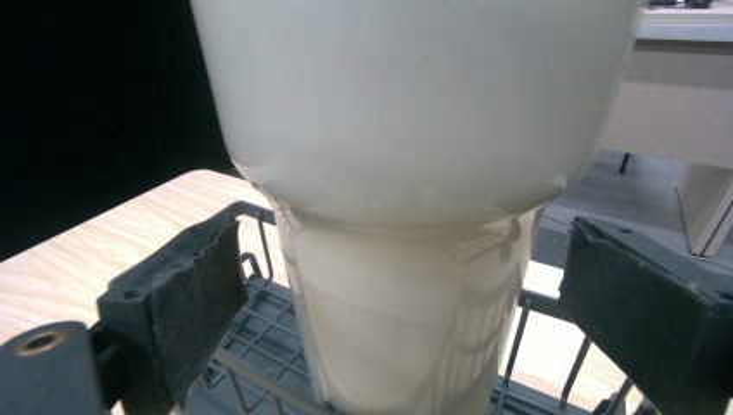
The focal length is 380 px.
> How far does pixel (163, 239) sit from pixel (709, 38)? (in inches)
around 56.1 in
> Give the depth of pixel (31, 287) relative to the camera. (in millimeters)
around 335 mm
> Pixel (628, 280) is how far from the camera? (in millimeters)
around 74 mm
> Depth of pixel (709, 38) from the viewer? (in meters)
around 1.039 m
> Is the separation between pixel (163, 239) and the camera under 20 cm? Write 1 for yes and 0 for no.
0
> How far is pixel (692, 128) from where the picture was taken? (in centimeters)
around 116.8 cm
